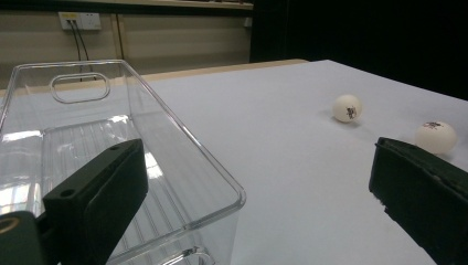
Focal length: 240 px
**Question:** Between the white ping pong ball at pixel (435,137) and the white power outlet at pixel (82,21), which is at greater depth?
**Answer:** the white power outlet

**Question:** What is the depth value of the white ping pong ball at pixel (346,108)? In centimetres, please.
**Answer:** 33 centimetres

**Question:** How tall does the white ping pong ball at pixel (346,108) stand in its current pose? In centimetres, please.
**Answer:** 4 centimetres

